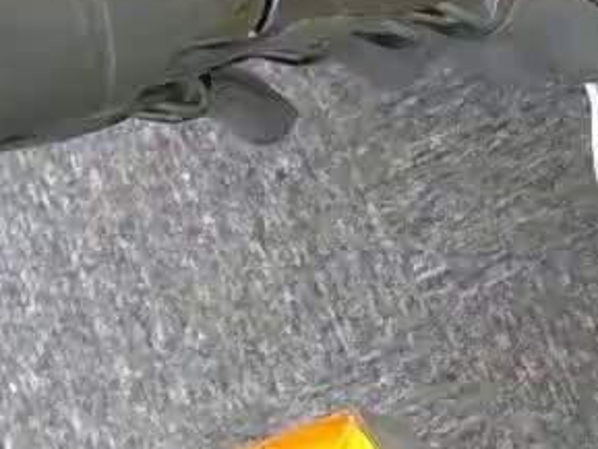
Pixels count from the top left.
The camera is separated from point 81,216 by 791 millimetres.
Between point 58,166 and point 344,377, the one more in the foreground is point 344,377.
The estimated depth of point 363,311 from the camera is 695 millimetres.
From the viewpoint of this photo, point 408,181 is 707 millimetres away.
